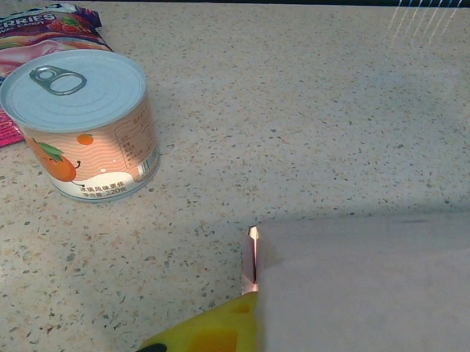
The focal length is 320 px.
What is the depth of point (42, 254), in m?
0.180
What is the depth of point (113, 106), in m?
0.173
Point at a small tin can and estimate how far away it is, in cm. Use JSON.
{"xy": [77, 104], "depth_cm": 17.2}
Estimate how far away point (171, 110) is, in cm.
27.0
